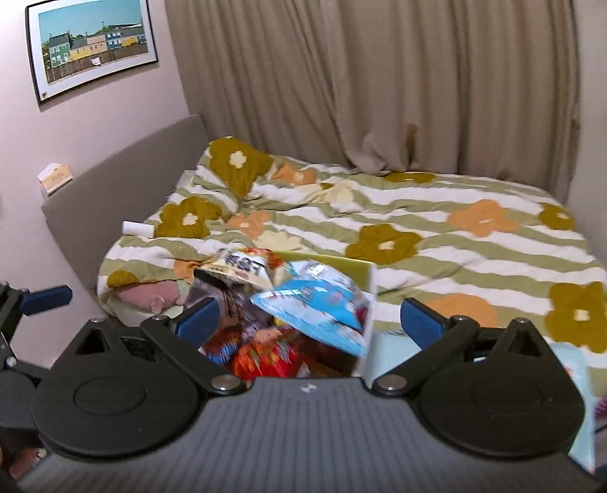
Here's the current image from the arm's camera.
Query: With point (281, 42) as zero, what's the depth of point (161, 111) in cm? Tell me briefly.
Result: Just about 17.6 cm.
Query: how about point (269, 211), is it farther than 200 cm from the camera
Result: No.
Query: I'm trying to tell which is farther from the camera, point (207, 235) or point (172, 37). Tell me briefly.
Result: That would be point (172, 37).
Query: Point (172, 37) from point (207, 235), distance in cm? Tell me briefly.
Result: They're about 126.7 cm apart.
Query: What distance is point (378, 70) from the camera at in cm? Tell me briefly.
Result: About 106.4 cm.
